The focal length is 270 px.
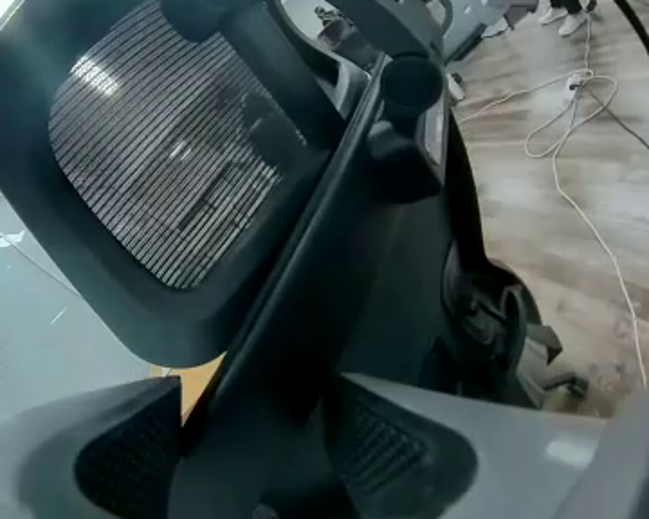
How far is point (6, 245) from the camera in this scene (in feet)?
3.088

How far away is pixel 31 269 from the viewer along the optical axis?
1.033 meters

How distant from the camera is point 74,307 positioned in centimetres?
116.5

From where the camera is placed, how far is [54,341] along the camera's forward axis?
89.7 centimetres

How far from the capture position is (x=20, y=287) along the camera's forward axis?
890 millimetres

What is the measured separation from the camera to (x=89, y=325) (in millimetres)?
1171

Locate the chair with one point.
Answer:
[186, 152]
